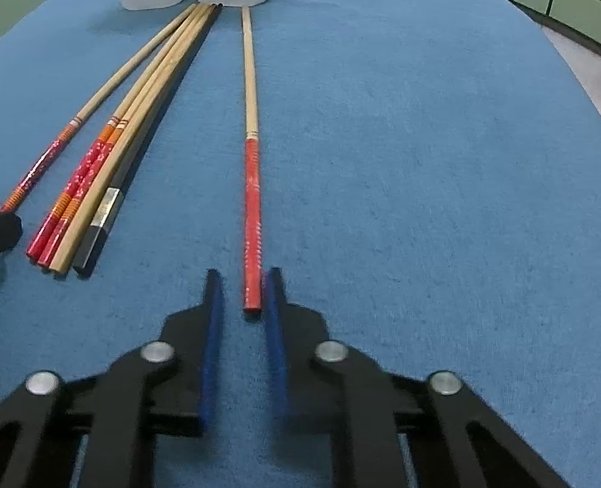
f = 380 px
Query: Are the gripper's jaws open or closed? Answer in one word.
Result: Open
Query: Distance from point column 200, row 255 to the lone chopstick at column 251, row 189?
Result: Best guess: 33mm.
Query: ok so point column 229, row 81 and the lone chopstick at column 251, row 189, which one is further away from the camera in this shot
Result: Point column 229, row 81 lies farther out.
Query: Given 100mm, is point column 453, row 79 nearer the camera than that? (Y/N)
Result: N.
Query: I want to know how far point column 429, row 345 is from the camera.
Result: Point column 429, row 345 sits about 116mm away.
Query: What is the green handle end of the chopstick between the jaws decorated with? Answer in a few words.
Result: It's red, not green.
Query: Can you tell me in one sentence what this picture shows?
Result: A black robotic gripper is positioned over a blue surface around the end of a single chopstick, with a group of other chopsticks lying to the left.
